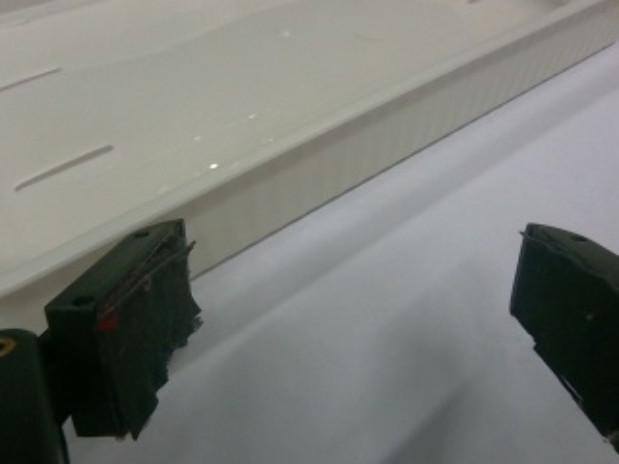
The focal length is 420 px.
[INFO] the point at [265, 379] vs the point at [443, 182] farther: point at [443, 182]
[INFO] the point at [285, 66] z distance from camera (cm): 19
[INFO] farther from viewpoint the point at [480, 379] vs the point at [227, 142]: point at [227, 142]
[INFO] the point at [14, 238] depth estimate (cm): 14
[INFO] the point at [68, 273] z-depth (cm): 8
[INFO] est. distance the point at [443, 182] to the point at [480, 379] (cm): 7
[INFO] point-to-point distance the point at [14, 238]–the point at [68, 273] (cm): 8
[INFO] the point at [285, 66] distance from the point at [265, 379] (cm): 14
